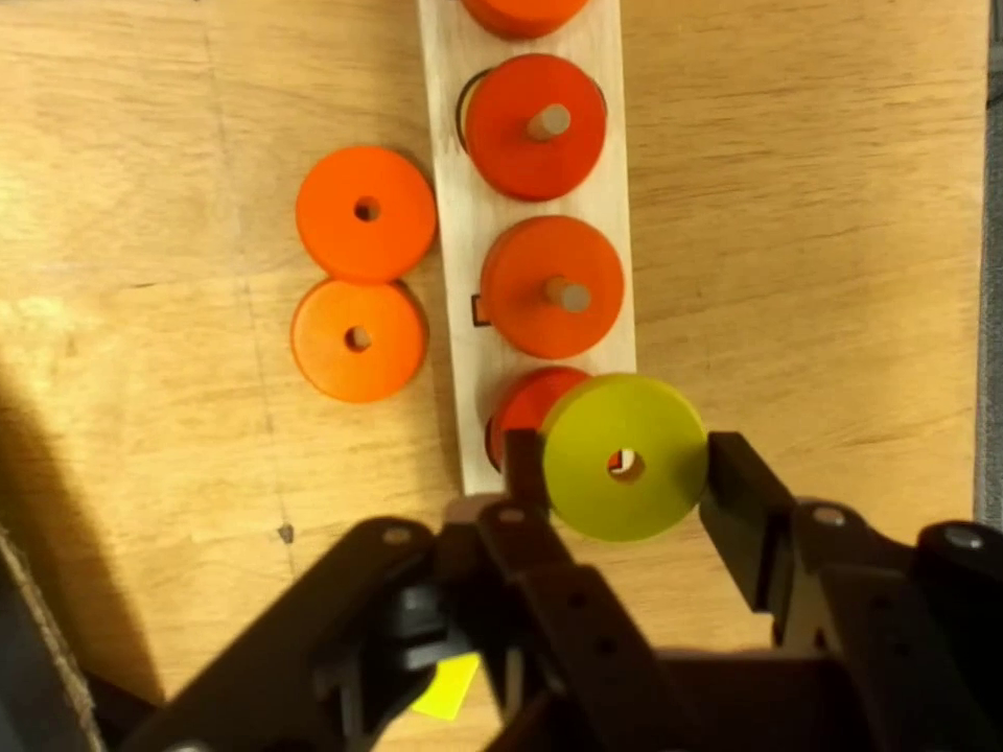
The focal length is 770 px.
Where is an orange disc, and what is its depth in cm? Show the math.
Pixel: (365, 196)
Edge pixels: (297, 215), (436, 215)
Size in the image = 436 - 297 = 139 px
Physical size: about 3.6 cm
Depth = focal length * physical size / size in the image = 770 * 3.6 / 139 = 19.9 cm
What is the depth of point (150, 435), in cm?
22.1
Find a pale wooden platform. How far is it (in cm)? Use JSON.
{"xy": [72, 142], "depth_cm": 20.4}
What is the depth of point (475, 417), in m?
0.22
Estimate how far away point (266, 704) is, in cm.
8.5
